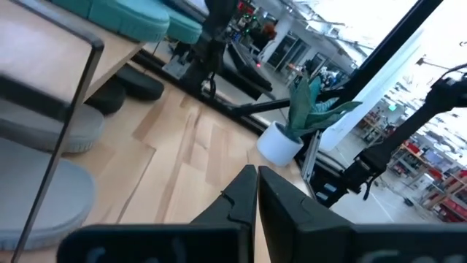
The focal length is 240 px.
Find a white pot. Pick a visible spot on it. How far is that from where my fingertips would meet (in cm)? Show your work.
Where the fingertips would meet: at (257, 175), depth ~ 11.0 cm
White pot: at (281, 142), depth ~ 55.2 cm
Ahead = object depth - fingertip depth = 55.2 - 11.0 = 44.2 cm
Right of the fingertips ~ 9.6 cm
Down from the fingertips ~ 0.2 cm
Straight-line distance = sqrt(ahead**2 + right**2 + down**2) = sqrt(44.2**2 + 9.6**2 + 0.2**2) = 45.2 cm
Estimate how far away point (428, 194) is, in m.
3.892
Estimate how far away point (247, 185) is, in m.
0.083
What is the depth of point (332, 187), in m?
0.729
